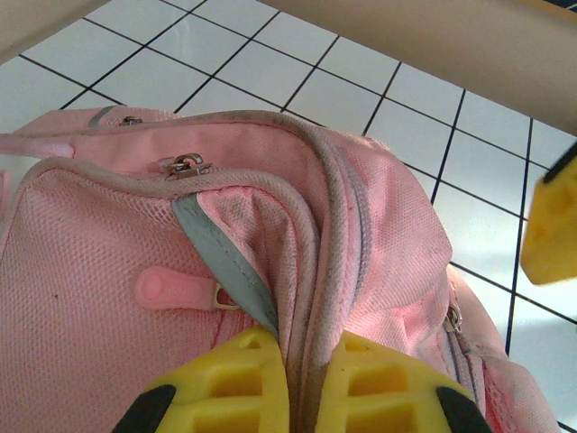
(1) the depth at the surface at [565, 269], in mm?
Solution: 133 millimetres
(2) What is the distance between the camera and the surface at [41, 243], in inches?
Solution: 4.9 inches
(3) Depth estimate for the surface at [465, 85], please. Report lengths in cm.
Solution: 54.8 centimetres
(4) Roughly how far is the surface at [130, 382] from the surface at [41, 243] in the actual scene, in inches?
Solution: 2.3 inches
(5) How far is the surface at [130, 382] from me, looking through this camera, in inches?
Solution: 4.8 inches
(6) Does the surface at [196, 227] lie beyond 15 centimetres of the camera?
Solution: no
